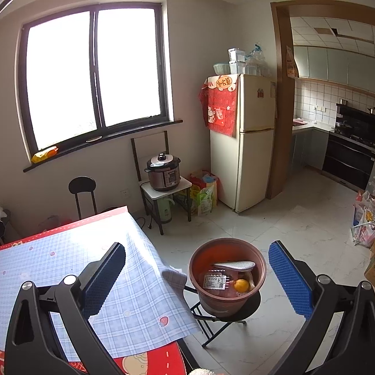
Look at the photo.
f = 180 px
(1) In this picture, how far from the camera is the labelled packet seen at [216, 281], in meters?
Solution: 0.557 meters
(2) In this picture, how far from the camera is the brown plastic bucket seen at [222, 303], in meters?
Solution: 0.461 meters
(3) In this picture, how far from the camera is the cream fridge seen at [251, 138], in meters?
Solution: 1.486 meters
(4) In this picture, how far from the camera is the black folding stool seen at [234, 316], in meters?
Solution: 0.613 meters
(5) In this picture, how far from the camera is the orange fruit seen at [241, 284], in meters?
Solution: 0.535 meters
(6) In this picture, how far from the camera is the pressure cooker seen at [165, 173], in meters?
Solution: 1.412 meters
